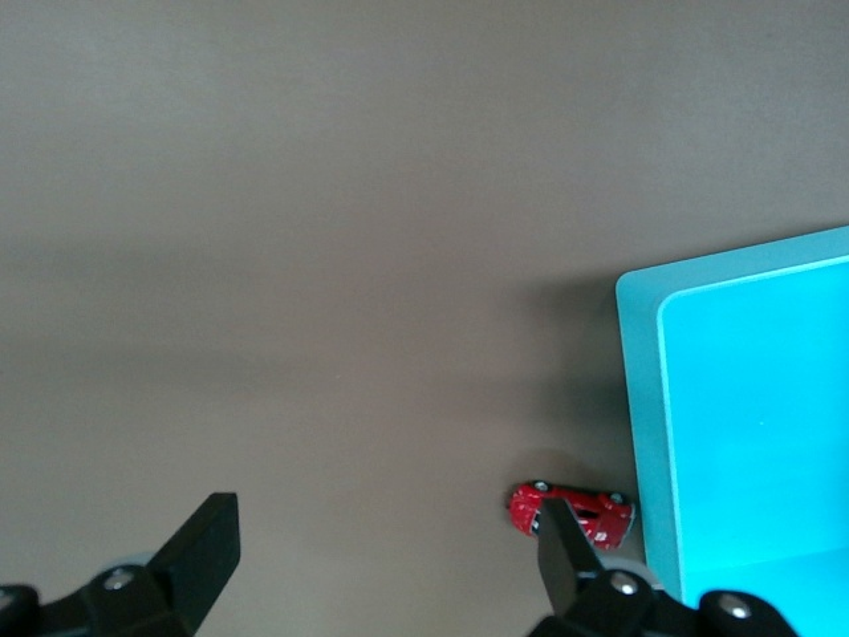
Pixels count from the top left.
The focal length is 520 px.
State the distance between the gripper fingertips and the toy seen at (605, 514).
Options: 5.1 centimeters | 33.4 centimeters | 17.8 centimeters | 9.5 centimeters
33.4 centimeters
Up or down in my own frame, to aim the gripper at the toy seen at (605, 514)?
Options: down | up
down
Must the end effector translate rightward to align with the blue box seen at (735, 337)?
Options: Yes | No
Yes
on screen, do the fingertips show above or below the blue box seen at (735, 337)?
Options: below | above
below
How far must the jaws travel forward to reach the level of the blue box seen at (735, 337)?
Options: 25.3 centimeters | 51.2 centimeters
25.3 centimeters
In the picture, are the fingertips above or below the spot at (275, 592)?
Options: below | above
above
